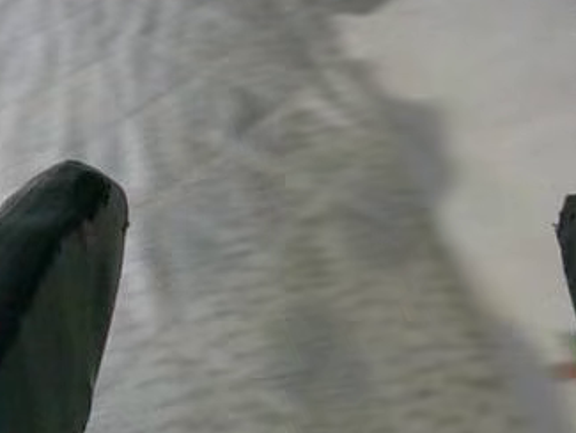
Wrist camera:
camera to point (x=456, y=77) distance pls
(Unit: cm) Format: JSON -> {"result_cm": 54.6}
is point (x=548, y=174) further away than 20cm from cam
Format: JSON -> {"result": true}
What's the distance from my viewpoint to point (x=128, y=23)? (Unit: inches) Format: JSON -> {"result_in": 31.1}
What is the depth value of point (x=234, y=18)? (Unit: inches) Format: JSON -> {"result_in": 32.0}
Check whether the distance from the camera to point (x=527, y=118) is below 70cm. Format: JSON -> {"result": true}
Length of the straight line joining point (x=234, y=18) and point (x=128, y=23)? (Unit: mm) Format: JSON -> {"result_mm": 120}
